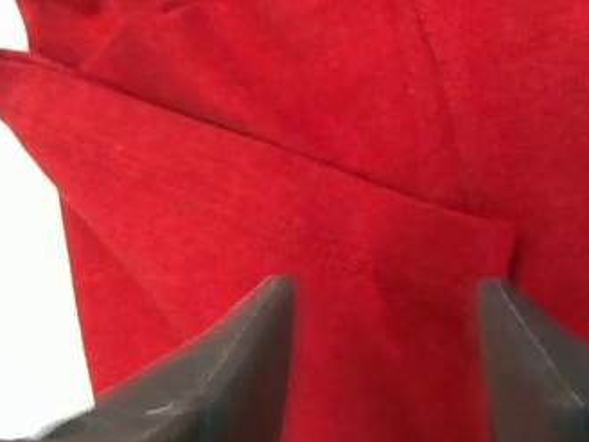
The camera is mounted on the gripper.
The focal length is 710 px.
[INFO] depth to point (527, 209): 171 mm.
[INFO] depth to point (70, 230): 248 mm.
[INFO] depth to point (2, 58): 249 mm.
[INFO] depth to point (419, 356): 187 mm.
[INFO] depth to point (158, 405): 87 mm.
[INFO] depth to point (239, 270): 209 mm.
